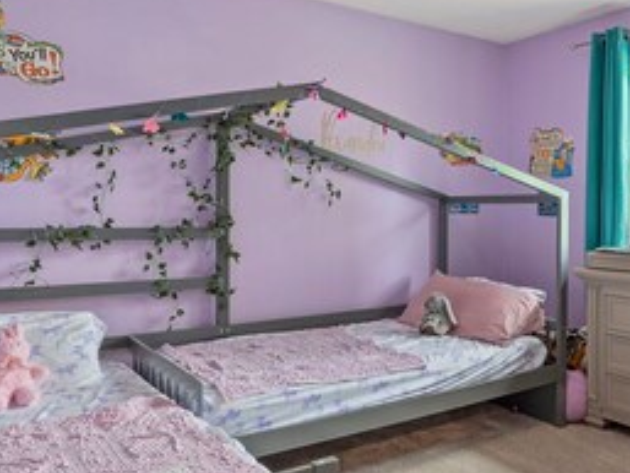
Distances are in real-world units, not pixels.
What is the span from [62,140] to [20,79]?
0.30 m

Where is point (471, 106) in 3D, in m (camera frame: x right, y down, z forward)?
(1.13, -0.91, 4.27)

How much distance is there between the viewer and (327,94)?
264 cm

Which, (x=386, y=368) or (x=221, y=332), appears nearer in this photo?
(x=386, y=368)

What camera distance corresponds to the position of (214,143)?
3.35 meters

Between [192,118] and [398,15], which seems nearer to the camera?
[192,118]

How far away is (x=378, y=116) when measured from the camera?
2773mm

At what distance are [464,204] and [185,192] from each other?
5.78 ft

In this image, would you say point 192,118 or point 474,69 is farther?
point 474,69

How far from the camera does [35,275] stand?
119 inches

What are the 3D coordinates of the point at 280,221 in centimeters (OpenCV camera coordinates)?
(-15, -9, 356)

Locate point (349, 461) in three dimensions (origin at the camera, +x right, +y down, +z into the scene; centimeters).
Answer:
(19, 103, 295)

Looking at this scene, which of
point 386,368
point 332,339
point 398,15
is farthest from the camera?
point 398,15

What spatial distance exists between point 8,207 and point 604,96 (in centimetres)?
313

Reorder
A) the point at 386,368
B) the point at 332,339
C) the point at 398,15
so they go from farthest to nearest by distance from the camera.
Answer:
the point at 398,15 > the point at 332,339 > the point at 386,368

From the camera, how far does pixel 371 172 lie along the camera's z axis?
3.74 meters

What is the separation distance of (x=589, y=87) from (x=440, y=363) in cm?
203

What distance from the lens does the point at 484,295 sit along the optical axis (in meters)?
3.39

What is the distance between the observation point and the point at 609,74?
3.45m

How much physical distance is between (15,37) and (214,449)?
6.64 ft

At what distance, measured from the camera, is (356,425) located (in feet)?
8.65

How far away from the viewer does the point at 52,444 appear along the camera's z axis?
2.04 m

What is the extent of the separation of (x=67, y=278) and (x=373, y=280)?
65.3 inches
